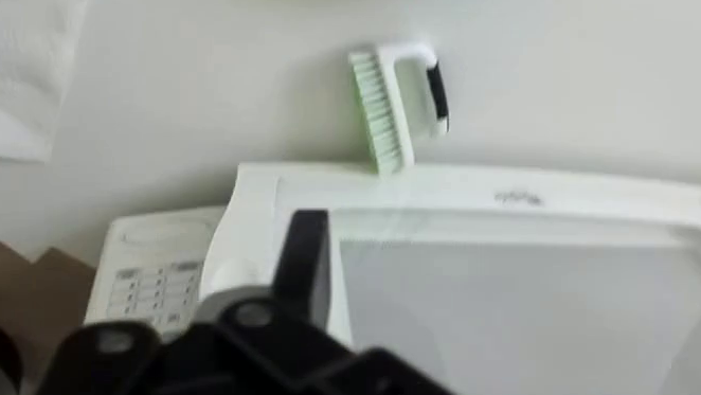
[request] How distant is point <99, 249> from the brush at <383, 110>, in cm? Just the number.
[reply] 27.3
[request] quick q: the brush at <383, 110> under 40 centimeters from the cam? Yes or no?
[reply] no
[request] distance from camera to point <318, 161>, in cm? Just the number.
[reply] 61.9
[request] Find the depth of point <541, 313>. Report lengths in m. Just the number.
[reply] 0.532
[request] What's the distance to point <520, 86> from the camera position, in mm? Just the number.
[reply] 597
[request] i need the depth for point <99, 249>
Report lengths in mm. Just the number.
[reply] 662
